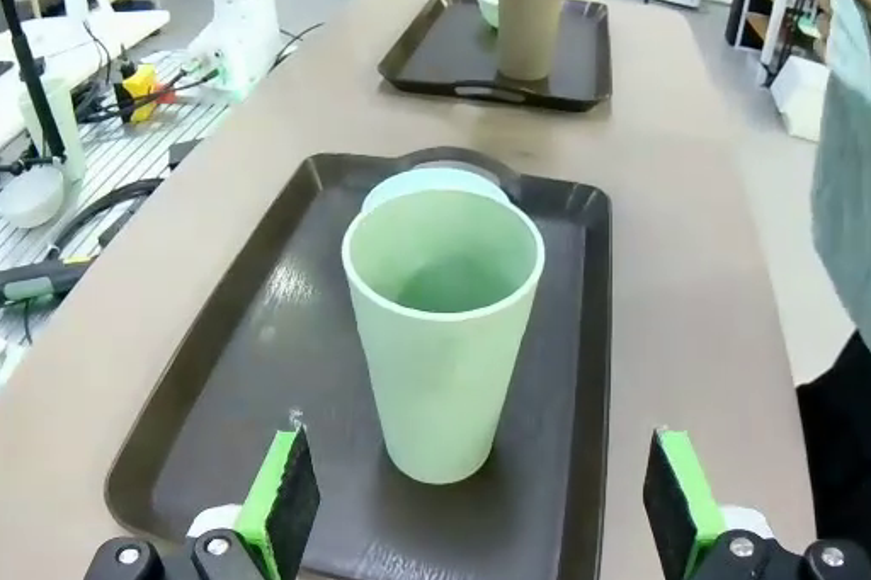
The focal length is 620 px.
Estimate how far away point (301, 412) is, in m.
0.39
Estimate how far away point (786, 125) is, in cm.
259.0
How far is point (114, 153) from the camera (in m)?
0.89
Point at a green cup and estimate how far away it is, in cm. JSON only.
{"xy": [441, 339], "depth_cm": 24.3}
